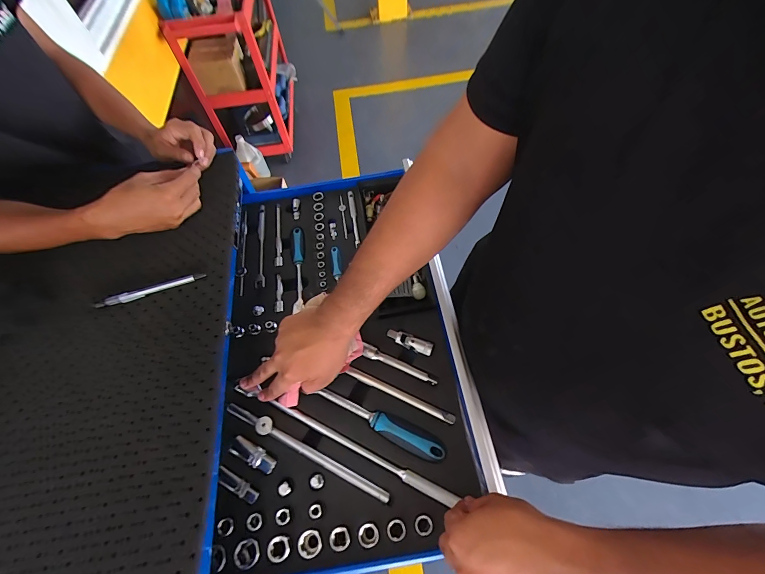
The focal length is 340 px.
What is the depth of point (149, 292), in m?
0.45
